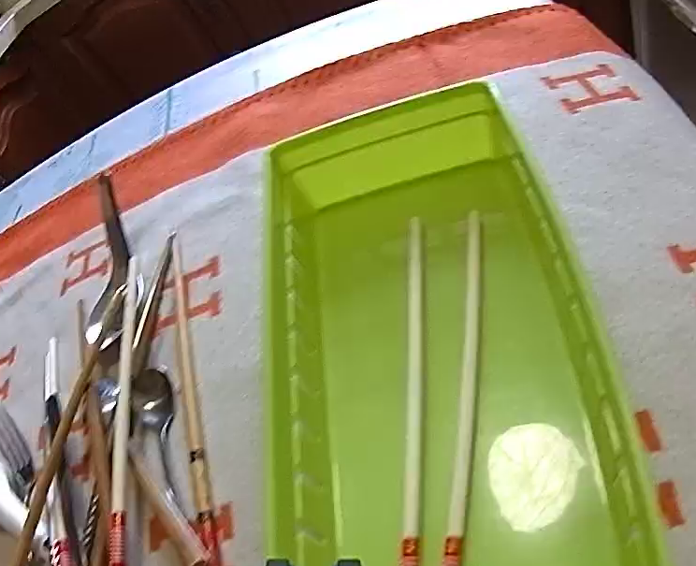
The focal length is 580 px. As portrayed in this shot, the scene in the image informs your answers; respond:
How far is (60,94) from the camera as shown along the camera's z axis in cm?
99.8

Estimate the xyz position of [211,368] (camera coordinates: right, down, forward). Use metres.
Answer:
(-0.068, 0.041, 0.278)

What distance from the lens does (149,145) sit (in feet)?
1.48

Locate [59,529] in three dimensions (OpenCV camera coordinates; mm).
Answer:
(-146, 117, 241)

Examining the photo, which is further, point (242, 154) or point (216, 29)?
point (216, 29)

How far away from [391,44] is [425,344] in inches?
10.42

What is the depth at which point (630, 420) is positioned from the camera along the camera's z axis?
0.477ft

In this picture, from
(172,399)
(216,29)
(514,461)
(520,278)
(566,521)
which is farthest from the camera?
(216,29)

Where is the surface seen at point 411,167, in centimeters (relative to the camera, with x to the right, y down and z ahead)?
(3.3, -6.2, 29.8)

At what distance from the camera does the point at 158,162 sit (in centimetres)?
42.6

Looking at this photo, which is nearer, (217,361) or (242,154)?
(217,361)

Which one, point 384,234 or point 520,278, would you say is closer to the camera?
point 520,278

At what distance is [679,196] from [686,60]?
78.6 centimetres

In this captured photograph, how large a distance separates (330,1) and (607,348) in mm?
997

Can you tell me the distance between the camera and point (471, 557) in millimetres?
179

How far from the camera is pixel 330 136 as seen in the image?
285 mm

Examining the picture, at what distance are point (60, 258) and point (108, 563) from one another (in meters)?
0.26

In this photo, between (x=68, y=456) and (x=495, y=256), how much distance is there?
0.805 ft

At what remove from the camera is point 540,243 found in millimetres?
232

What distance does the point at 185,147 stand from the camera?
42.1 cm

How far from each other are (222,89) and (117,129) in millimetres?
121

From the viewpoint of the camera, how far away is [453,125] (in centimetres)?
28.2

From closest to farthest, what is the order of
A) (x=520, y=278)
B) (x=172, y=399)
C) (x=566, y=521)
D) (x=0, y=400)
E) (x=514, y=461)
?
(x=566, y=521)
(x=514, y=461)
(x=520, y=278)
(x=172, y=399)
(x=0, y=400)
